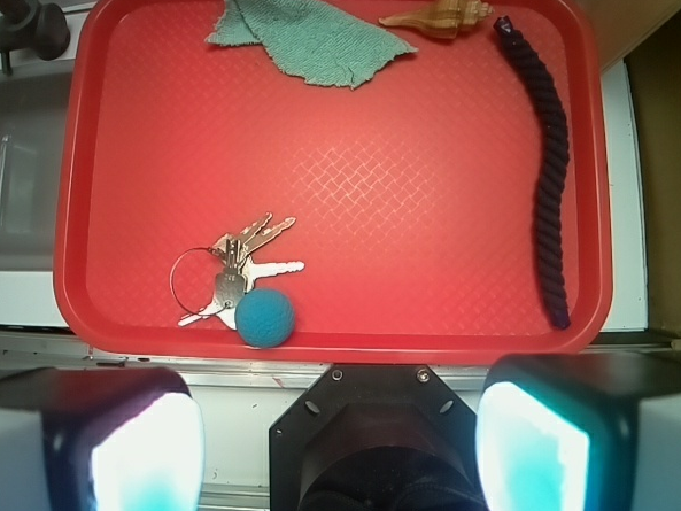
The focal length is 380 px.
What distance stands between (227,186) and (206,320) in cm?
10.8

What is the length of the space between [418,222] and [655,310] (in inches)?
8.67

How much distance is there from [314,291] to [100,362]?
0.618 ft

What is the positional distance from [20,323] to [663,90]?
22.95 inches

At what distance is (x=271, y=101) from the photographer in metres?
0.307

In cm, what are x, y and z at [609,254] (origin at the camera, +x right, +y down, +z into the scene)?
(20.7, -0.1, 28.6)

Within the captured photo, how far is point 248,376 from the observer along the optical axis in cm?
29.5

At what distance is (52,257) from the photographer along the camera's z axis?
30.9cm

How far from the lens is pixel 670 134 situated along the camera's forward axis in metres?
0.289

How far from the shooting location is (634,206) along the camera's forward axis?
318 millimetres

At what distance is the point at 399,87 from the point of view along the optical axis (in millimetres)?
310

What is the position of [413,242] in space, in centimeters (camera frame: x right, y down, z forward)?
(5.8, -1.0, 30.1)

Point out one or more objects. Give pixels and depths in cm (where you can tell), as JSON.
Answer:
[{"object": "tan seashell", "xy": [442, 18], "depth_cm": 30.2}, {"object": "pale blue-grey cloth", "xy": [306, 37], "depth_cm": 30.9}, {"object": "red tray", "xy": [415, 203], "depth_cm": 30.4}, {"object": "dark navy rope", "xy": [555, 159]}, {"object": "blue ball", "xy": [267, 317], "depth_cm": 26.7}]

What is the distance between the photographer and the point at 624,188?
31.9cm

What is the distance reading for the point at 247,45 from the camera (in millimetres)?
311
